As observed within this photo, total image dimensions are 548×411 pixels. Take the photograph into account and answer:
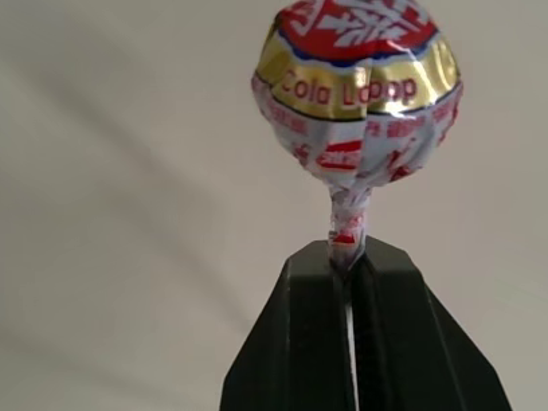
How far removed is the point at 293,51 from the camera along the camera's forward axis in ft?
0.250

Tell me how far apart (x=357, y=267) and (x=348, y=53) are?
34mm

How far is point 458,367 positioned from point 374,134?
0.110ft

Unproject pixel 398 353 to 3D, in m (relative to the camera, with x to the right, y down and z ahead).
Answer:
(0.016, 0.019, 0.066)

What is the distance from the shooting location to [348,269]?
0.086 meters

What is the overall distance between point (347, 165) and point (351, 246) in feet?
0.048

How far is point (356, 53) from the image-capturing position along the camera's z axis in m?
0.073

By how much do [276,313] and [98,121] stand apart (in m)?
0.096

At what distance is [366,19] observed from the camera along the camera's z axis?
0.247ft

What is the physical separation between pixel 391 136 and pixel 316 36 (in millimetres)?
18

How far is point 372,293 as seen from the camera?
0.077 m

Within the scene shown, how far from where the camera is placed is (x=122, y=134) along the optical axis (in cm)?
14.8

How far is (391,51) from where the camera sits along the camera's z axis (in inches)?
2.88

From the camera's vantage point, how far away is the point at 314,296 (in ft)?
0.252

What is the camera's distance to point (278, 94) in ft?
0.256

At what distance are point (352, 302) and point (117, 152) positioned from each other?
0.294 ft

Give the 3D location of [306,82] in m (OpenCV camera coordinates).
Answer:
(0.005, -0.017, 0.075)

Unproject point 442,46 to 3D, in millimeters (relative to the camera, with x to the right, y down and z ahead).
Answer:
(25, -24, 78)
